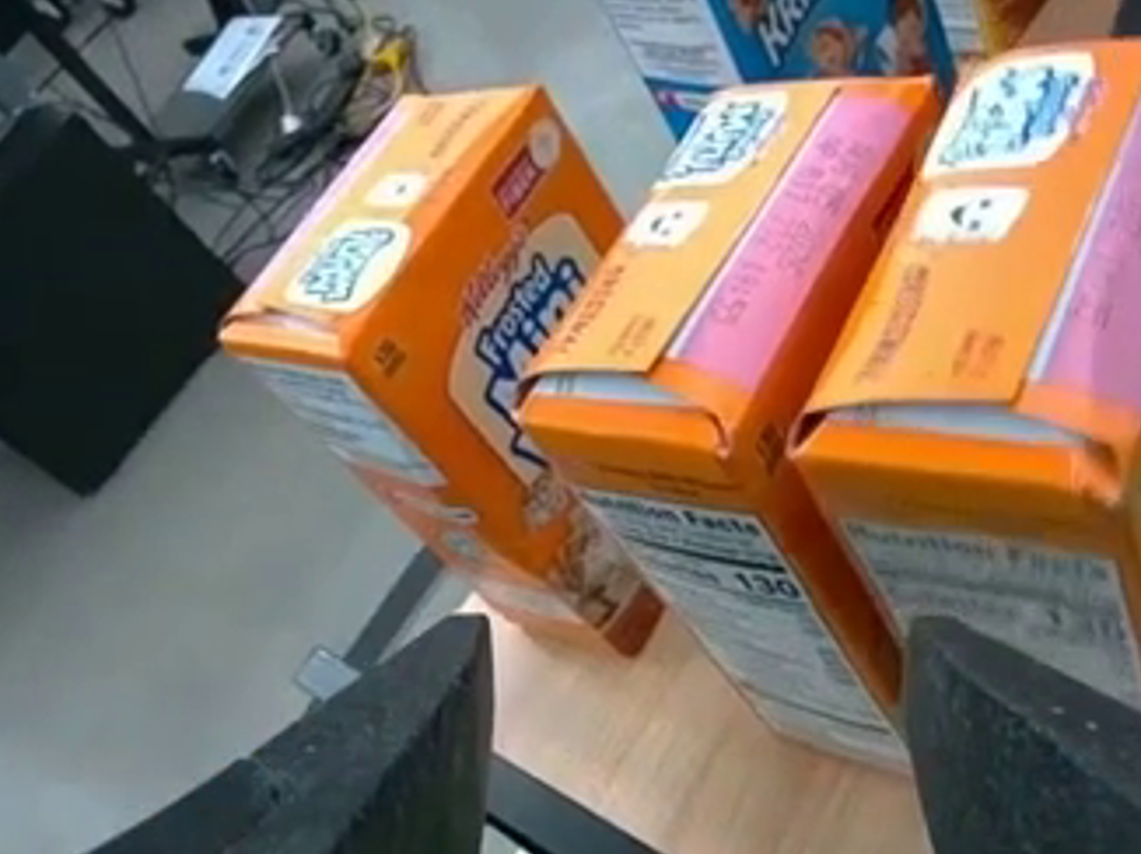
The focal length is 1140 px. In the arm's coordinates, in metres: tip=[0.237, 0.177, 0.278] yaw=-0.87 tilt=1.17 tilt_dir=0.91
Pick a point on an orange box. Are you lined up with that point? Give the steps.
Orange box: at (677, 369)
Spot straight below the gripper: below the picture
Error right in the picture ≈ -0.003 m
Error up in the picture ≈ 0.052 m
Picture right, in the arm's axes = (cos(yaw), sin(yaw)) = (cos(-0.87), sin(-0.87)) = (0.645, -0.764)
Picture up, in the arm's axes = (-sin(yaw), cos(yaw)) = (0.764, 0.645)
Move = error right * picture right + error up * picture up = -0.003 * (0.645, -0.764) + 0.052 * (0.764, 0.645) = (0.038, 0.036) m
New position = tip + move = (0.237, 0.177) + (0.038, 0.036) = (0.275, 0.213) m
Length of the move = sqrt(0.038^2 + 0.036^2) = 0.052 m
Lined up (within 0.02 m)? 0.052 >= 0.02, so no
